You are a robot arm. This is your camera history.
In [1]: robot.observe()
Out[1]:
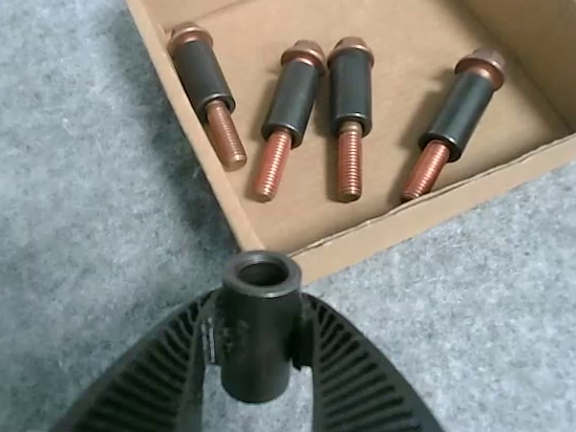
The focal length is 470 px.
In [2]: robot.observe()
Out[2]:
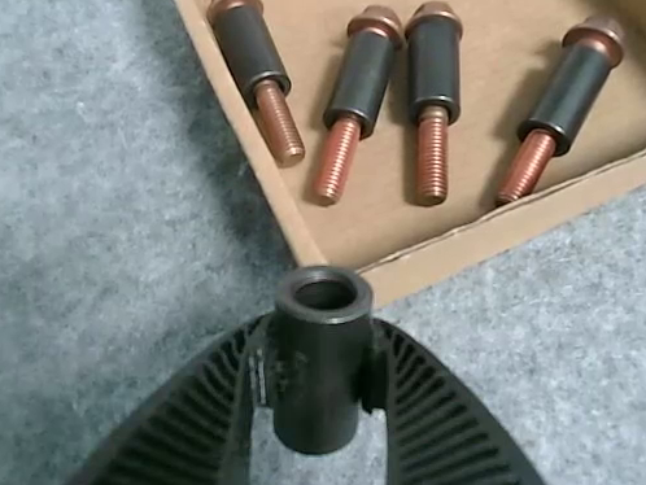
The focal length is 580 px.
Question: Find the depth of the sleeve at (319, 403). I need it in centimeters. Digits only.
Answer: 11.7

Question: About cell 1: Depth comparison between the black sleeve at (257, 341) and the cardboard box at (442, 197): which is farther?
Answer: cardboard box

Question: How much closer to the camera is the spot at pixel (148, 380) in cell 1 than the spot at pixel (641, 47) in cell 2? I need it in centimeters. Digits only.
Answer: 10.4

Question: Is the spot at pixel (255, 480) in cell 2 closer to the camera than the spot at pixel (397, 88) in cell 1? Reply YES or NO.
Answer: YES.

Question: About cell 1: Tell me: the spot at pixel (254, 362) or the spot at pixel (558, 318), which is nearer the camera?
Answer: spot at pixel (254, 362)

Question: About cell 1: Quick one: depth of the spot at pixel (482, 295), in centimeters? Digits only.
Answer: 16.5

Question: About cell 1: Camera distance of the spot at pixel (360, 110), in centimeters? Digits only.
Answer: 18.4

